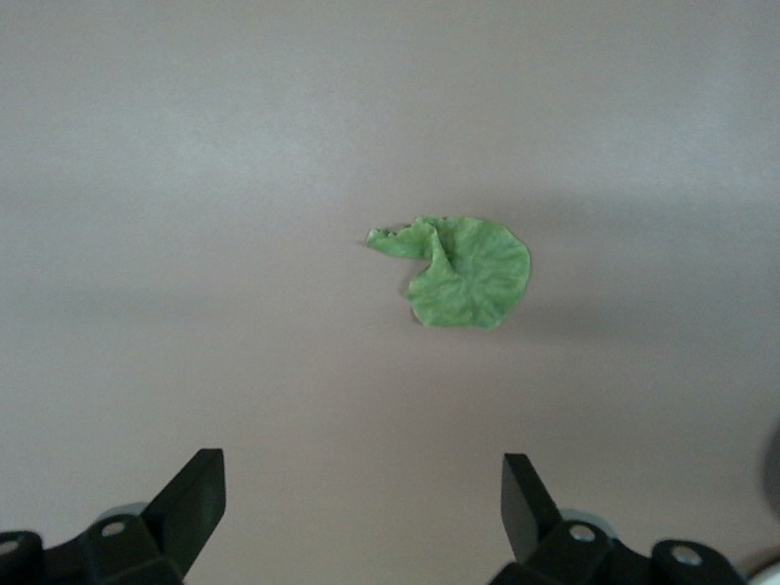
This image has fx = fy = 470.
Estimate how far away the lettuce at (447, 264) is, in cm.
44.0
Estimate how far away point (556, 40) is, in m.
0.392
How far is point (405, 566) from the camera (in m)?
0.515
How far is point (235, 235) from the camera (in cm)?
43.6
